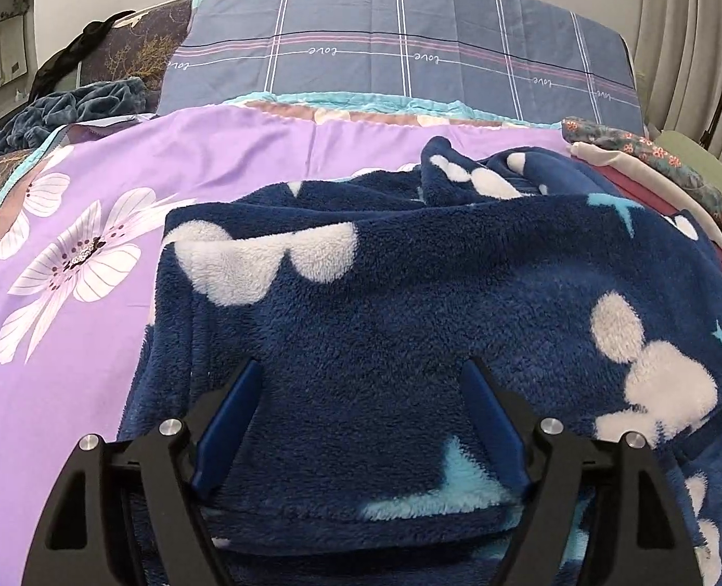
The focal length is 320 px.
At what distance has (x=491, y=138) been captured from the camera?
18.57 inches

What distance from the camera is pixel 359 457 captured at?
8.5 cm

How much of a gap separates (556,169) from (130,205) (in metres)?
0.429

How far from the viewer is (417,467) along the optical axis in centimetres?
8.2

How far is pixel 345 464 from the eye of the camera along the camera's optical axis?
0.084 meters

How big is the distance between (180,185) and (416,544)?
1.321 ft

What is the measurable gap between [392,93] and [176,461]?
744 millimetres

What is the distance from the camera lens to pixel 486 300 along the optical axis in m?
0.116

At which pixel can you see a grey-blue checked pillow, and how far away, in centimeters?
(399,56), 60.5 centimeters

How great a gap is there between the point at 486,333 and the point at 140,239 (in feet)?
0.814

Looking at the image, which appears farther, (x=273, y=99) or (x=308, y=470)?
(x=273, y=99)

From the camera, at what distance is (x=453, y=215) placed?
4.84 inches

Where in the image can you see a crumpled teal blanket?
(76, 108)

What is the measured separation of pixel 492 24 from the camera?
0.606 meters

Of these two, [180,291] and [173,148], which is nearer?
[180,291]

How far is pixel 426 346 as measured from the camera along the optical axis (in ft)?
0.354

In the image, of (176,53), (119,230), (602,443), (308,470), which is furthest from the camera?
(176,53)

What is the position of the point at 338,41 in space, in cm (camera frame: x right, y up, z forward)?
(-5.5, 59.2, 58.5)

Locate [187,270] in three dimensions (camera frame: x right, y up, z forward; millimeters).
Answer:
(-68, 8, 112)
